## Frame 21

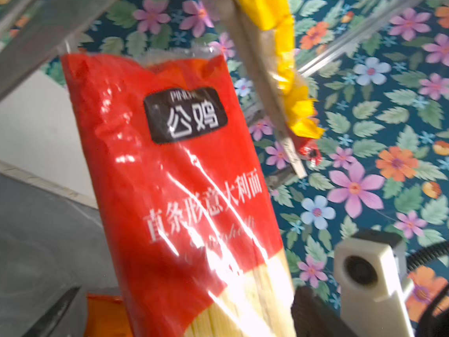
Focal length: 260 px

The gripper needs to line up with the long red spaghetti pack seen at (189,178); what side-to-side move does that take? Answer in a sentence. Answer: The lateral shift required before the jaws line up with the long red spaghetti pack seen at (189,178) is 0.3 cm left.
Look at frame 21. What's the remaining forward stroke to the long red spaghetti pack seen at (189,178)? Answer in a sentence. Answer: Depth-wise, along the approach, the long red spaghetti pack seen at (189,178) lies in front of the fingers by 5.8 cm.
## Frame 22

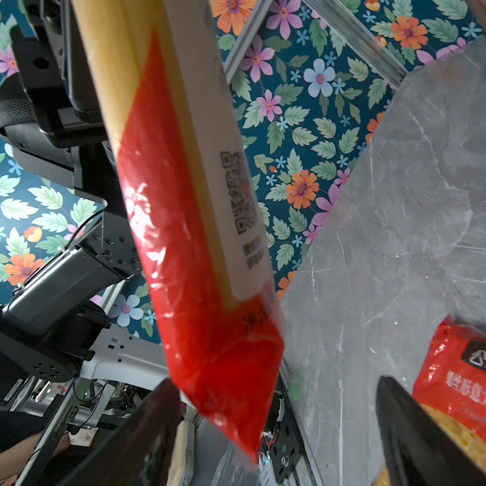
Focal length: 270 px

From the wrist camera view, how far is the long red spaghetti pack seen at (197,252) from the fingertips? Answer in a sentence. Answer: Measured at the fingertips, my distance to the long red spaghetti pack seen at (197,252) is 5.6 cm.
